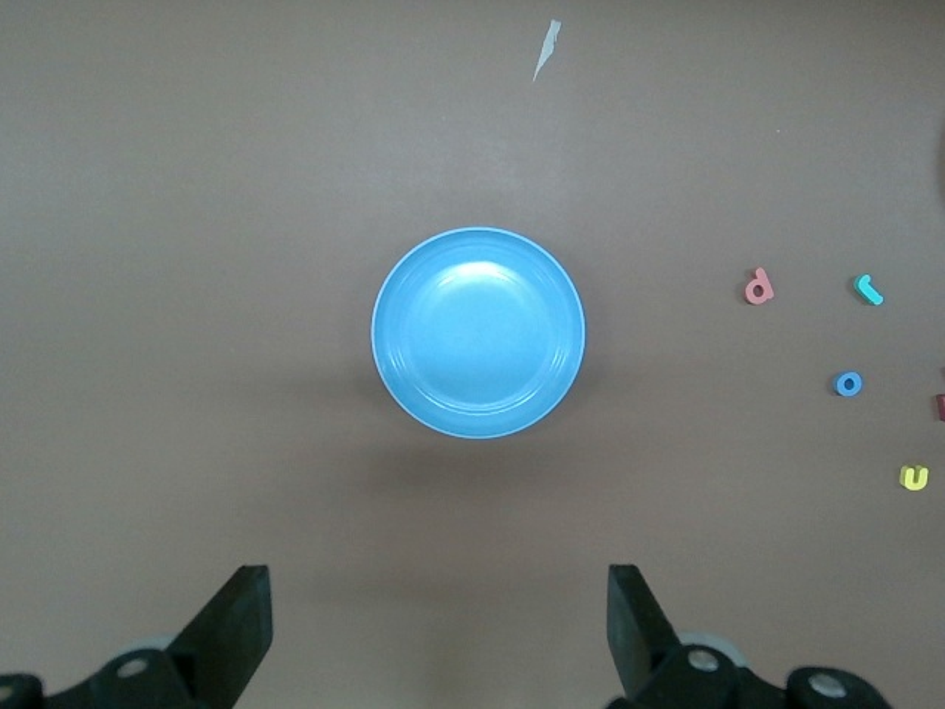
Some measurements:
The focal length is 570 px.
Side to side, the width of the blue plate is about 8 inches.
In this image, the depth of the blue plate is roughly 22 inches.
